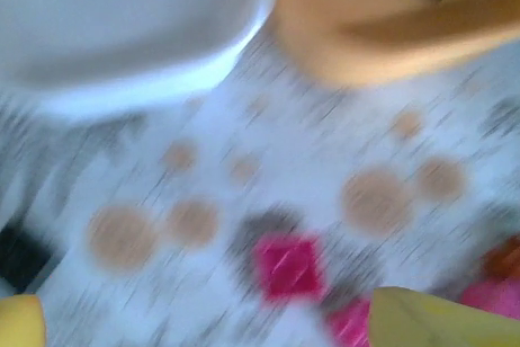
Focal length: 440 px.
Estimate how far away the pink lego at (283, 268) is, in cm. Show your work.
Real span ≈ 3.1 cm
Opposite edges: (259, 273), (319, 263)
Span in the image = √((319 − 259)² + (273 − 263)²) = 61 px
Distance = focal length × real span / span in the image = 440 × 3.1 / 61 = 22.4 cm
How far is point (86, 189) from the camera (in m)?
0.256
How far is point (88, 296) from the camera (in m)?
0.241
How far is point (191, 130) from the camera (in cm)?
26.5
